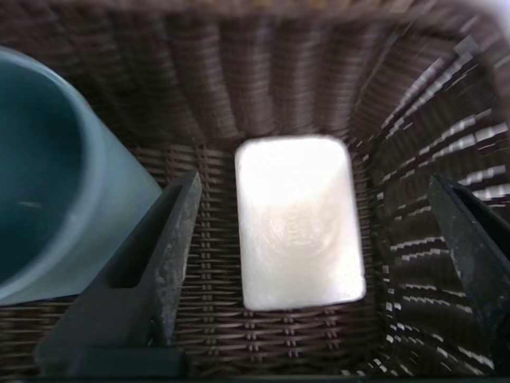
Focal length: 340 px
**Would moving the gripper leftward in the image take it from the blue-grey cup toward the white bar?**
no

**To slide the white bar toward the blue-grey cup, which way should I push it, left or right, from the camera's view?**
left

